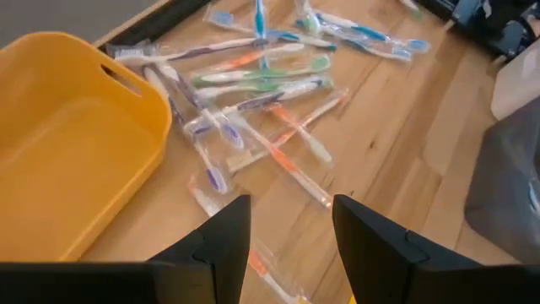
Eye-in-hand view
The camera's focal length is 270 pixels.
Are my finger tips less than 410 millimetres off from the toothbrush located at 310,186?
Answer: Yes.
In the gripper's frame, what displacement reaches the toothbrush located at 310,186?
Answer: 33 millimetres to the right / 85 millimetres down / 185 millimetres forward.
